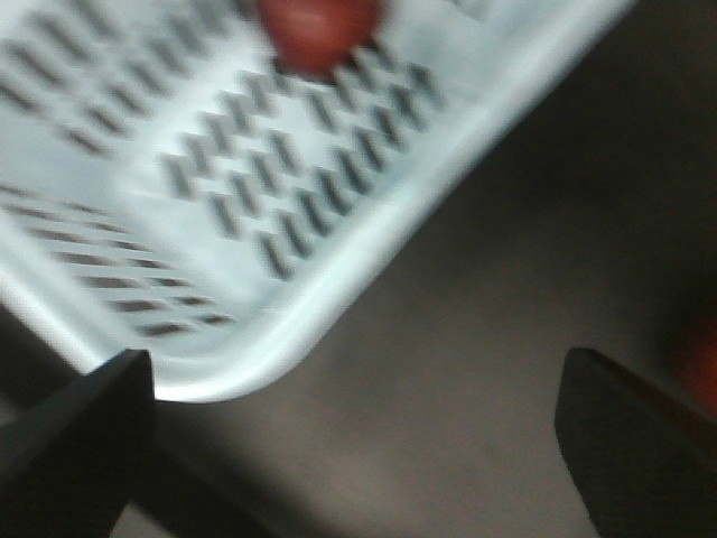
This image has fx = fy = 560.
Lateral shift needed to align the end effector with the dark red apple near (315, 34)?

Probably 2.1 centimetres left.

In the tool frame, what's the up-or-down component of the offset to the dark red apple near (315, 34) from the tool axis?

Jog 7.1 centimetres up.

